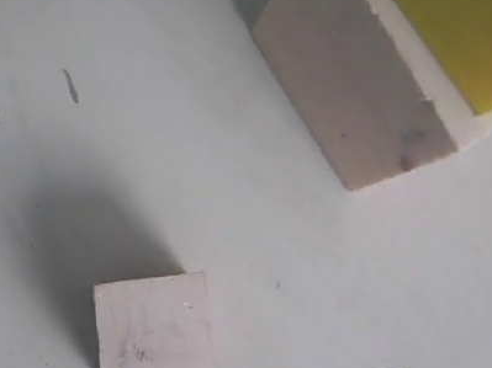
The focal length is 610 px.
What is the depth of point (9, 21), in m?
0.24
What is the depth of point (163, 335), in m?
0.20
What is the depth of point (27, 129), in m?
0.24
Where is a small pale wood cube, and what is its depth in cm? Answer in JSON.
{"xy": [152, 320], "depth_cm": 20.4}
